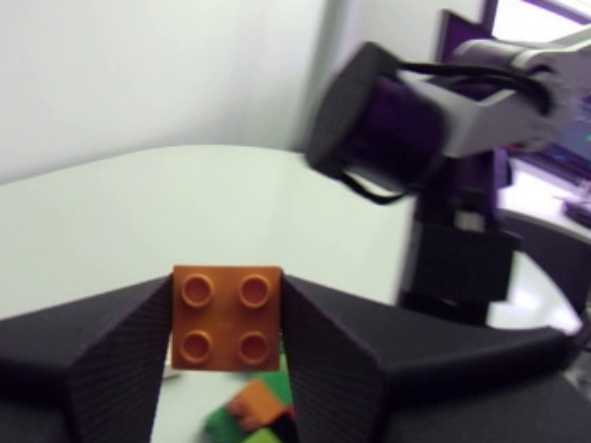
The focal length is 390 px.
farthest of the spot at (61, 176) and the spot at (281, 11): The spot at (281, 11)
distance from camera to the spot at (199, 305): 105 millimetres
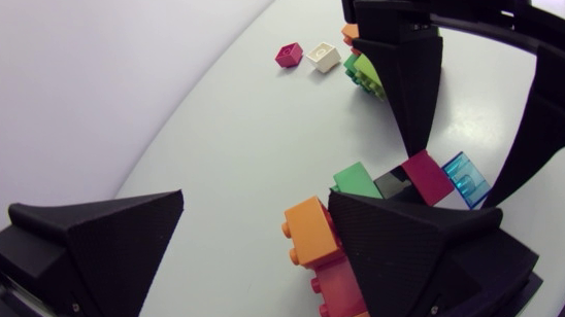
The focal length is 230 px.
farthest of the spot at (178, 196) and the spot at (276, 154): The spot at (276, 154)
distance from camera to the spot at (91, 155): 474 millimetres
